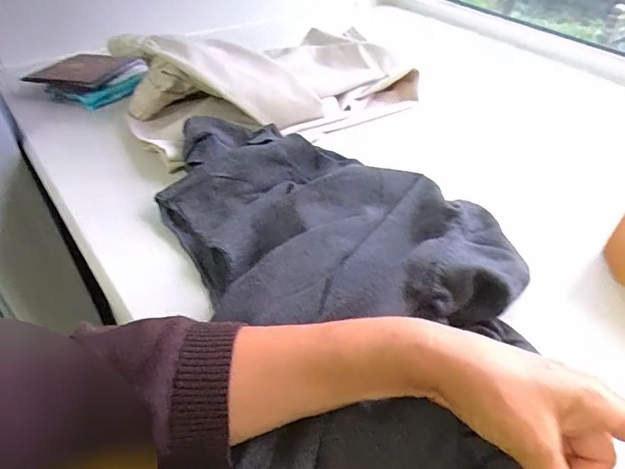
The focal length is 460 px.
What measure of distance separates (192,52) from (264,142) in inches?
7.84

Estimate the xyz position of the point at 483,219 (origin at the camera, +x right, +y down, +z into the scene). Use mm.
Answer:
(148, -13, 396)

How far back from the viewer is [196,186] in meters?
0.47

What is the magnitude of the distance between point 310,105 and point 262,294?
0.31 m

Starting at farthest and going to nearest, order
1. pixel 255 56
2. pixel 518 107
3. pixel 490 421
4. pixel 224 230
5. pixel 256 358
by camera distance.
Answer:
1. pixel 518 107
2. pixel 255 56
3. pixel 224 230
4. pixel 256 358
5. pixel 490 421

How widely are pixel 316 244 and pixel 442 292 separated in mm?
107

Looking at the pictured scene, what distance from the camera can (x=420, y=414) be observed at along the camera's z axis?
0.29 m

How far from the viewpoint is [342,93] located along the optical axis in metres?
0.65

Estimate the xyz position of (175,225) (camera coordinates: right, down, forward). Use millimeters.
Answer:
(-134, -9, 448)

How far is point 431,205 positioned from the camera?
41.2 cm

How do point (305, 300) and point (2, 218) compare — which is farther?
point (2, 218)

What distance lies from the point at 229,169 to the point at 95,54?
399 mm

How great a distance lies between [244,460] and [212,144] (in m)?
0.33

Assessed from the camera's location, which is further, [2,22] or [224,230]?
[2,22]

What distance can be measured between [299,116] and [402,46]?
265mm

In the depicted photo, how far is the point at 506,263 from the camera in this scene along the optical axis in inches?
13.67

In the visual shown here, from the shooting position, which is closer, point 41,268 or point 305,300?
point 305,300

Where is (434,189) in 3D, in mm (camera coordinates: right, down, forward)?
(115, -43, 431)

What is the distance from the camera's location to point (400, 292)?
0.33 meters

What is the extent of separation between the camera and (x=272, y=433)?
0.929ft

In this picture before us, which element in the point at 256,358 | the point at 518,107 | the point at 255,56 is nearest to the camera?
the point at 256,358

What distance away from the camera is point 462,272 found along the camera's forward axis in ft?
1.08

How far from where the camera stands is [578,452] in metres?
0.27
